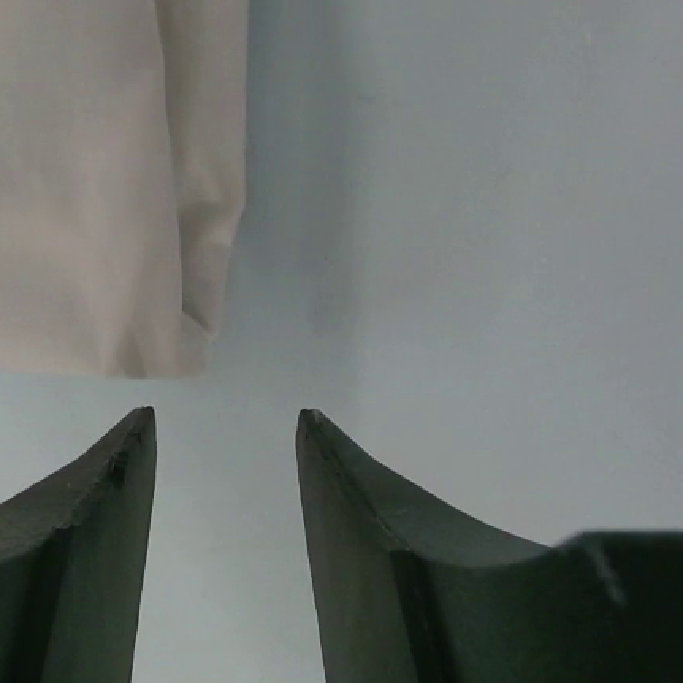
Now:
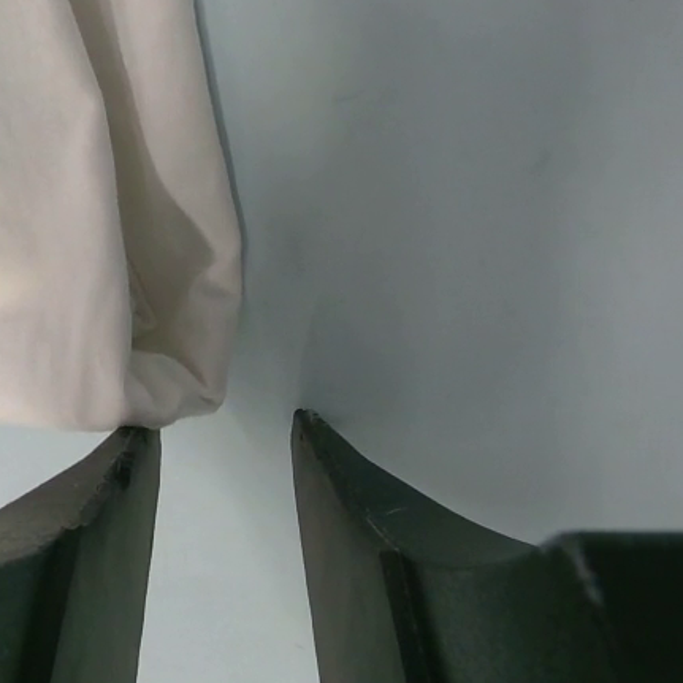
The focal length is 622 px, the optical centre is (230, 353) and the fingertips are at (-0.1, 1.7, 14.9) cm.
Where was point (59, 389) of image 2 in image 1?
[100, 336]
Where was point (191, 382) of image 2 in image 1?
[198, 332]
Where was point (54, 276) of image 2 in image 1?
[101, 222]
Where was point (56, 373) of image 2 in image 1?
[97, 319]
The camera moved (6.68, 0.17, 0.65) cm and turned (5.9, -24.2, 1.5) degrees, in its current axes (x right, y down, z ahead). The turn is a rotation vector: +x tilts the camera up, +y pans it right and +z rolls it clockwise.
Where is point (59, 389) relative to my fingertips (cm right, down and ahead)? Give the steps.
In image 1: (100, 336)
Lens distortion: small
Without the rotation = (100, 336) rotated by (-5.9, 24.2, -1.5) degrees = (367, 401)
Disparity in x = 367 - 59 = 308 px
Pixels from centre = 367 - 230 = 137 px
Depth = (focal length * move right - pixels from centre * move ahead) / disparity = (622 * 6.68 - 137 * 0.65) / 308 = (4154.96 - 89.05) / 308 = 4065.91 / 308 = 13.2 cm
Right of the camera = (x - centre x) * depth / focal length = (59 - 230) * 13.2 / 622 = -3.6 cm
Down from the camera = (y - centre y) * depth / focal length = (389 - 353) * 13.2 / 622 = 0.8 cm
From the fingertips = (right, down, depth) - fingertips = (-3.6, 0.8, 13.2) - (-0.1, 1.7, 14.9) = (-3.5, -0.9, -1.7) cm
If I closed now, would that point be between the fingertips? no
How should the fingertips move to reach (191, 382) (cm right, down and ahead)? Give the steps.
In image 1: (198, 332)
Lens distortion: small
Without the rotation = (198, 332) rotated by (-5.9, 24.2, -1.5) degrees = (473, 395)
Disparity in x = 473 - 191 = 282 px
Pixels from centre = 473 - 230 = 243 px
Depth = (focal length * move right - pixels from centre * move ahead) / disparity = (622 * 6.68 - 243 * 0.65) / 282 = (4154.96 - 157.95) / 282 = 3997.01 / 282 = 14.2 cm
Right of the camera = (x - centre x) * depth / focal length = (191 - 230) * 14.2 / 622 = -0.9 cm
Down from the camera = (y - centre y) * depth / focal length = (382 - 353) * 14.2 / 622 = 0.7 cm
From the fingertips = (right, down, depth) - fingertips = (-0.9, 0.7, 14.2) - (-0.1, 1.7, 14.9) = (-0.8, -1.0, -0.7) cm
If I closed now, would that point be between the fingertips? maybe
